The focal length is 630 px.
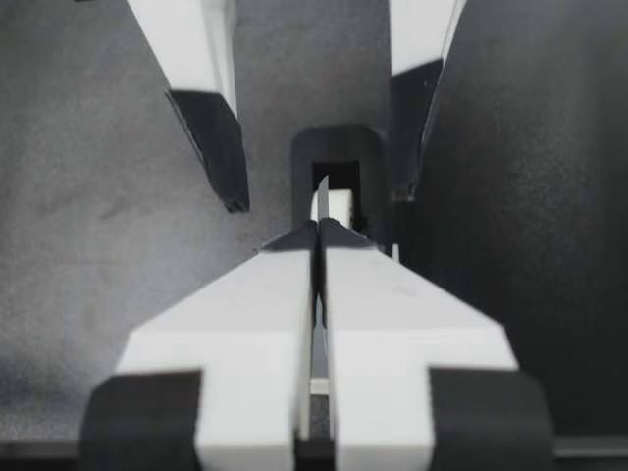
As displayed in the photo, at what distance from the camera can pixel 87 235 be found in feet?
1.432

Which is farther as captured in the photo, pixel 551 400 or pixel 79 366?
pixel 79 366

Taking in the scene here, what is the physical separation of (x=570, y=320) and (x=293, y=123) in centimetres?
21.5

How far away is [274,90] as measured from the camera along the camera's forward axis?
43.6cm

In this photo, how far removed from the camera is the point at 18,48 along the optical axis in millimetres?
495

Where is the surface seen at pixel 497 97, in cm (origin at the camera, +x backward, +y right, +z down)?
(-40.1, 12.0, -9.5)

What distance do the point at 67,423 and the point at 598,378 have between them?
322 millimetres

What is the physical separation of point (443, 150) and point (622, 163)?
10.6 cm

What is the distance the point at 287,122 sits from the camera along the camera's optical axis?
42.7 centimetres

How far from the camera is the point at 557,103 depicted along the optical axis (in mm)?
392

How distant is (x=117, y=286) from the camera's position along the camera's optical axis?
16.56 inches

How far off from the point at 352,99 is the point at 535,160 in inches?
4.91

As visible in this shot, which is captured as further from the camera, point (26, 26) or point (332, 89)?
point (26, 26)

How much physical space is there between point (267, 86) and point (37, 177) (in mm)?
182

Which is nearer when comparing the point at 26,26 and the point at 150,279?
the point at 150,279

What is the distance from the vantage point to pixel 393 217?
363mm

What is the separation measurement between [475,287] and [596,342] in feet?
0.236

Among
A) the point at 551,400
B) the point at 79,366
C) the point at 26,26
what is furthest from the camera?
the point at 26,26

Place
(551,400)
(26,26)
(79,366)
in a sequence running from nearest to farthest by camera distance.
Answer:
(551,400) → (79,366) → (26,26)

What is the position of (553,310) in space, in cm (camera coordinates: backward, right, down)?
(-35.9, 13.9, 3.8)

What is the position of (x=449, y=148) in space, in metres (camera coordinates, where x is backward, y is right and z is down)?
(-0.399, 0.089, -0.061)

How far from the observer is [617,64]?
39.0 centimetres

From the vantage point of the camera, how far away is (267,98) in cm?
43.6
